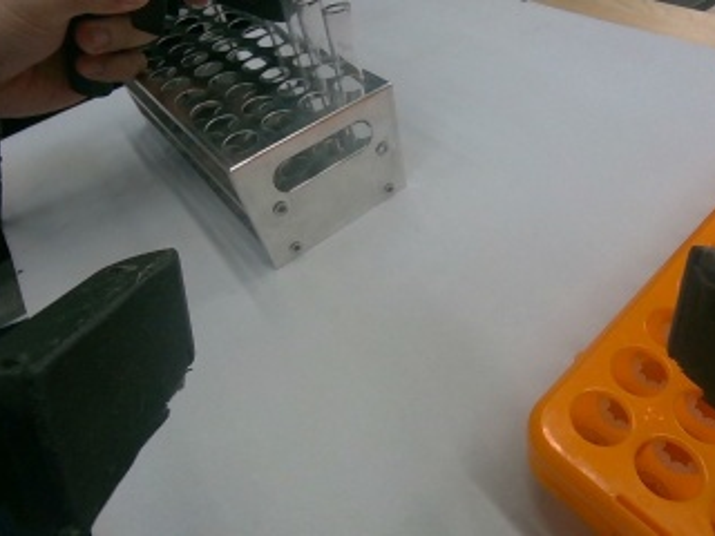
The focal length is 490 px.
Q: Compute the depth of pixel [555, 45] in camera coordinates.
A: 400 millimetres.
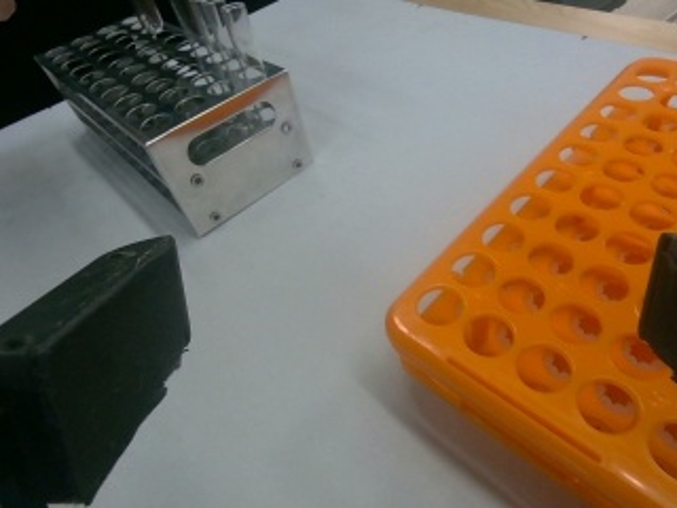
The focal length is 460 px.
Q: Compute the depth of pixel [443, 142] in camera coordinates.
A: 331 millimetres.
